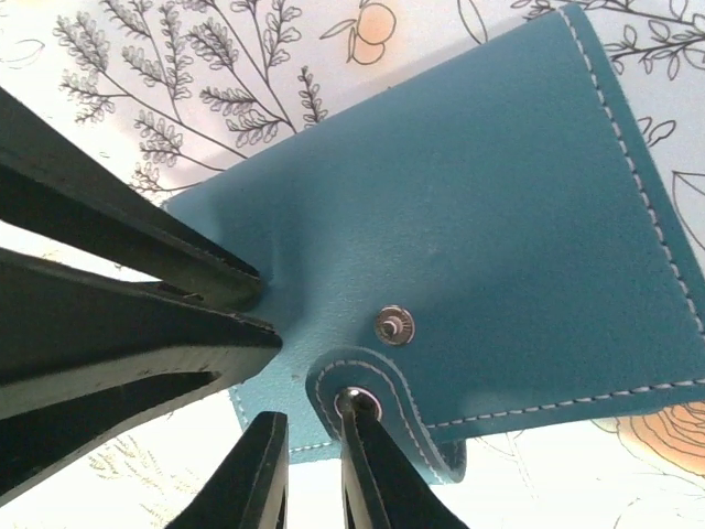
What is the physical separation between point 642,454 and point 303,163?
0.319ft

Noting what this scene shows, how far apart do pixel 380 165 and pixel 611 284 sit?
47mm

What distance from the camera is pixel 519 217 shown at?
0.088 m

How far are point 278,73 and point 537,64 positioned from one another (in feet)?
0.208

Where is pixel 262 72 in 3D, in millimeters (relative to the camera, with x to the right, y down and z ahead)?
(-24, -50, 122)

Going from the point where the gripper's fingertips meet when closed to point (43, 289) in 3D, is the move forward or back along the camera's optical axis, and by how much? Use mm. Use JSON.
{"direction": "back", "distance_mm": 39}

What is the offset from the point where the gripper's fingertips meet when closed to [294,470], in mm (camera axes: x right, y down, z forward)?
(-11, 26, 44)

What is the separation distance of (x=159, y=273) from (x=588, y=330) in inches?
3.18

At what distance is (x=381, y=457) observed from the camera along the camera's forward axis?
7.0 centimetres

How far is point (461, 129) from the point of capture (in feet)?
0.299

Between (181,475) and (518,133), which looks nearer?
(518,133)

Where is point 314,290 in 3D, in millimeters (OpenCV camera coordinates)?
(-9, 6, 105)

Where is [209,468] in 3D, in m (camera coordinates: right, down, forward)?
(-0.047, 0.066, 0.149)

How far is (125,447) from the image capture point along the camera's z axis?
161 millimetres

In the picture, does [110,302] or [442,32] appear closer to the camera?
[110,302]

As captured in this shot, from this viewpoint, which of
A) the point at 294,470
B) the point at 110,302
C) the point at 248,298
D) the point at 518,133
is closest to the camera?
the point at 110,302

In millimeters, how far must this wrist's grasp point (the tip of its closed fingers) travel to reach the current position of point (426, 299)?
35

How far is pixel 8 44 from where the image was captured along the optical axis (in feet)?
0.492

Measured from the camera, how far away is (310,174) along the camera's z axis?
0.104m

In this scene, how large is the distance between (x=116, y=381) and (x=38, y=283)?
0.063ft

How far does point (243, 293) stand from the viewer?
110mm

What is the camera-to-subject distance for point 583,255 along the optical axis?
0.084 meters

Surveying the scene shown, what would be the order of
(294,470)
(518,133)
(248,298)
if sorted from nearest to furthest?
(518,133)
(248,298)
(294,470)

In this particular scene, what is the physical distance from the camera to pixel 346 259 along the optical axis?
10.2cm

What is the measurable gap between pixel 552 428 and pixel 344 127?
0.083m

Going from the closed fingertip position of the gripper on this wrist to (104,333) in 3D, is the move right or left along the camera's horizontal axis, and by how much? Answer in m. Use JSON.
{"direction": "left", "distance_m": 0.027}

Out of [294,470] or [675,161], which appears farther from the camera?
[294,470]
